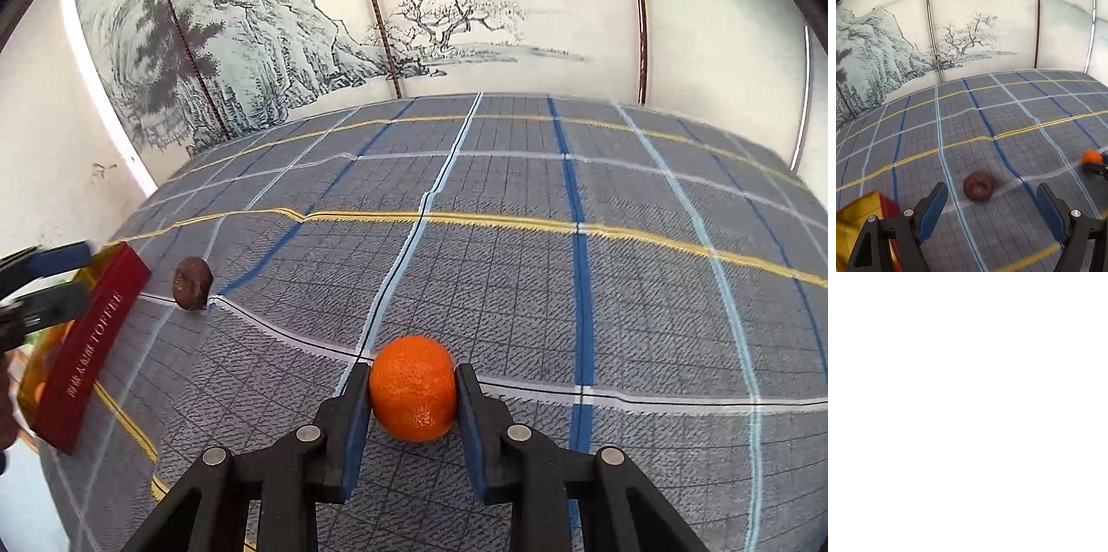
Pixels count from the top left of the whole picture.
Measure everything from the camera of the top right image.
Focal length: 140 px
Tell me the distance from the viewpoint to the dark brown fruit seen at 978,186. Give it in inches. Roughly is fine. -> 7
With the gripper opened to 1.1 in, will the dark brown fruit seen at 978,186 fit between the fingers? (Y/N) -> N.
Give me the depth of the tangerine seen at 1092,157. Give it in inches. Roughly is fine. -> 7
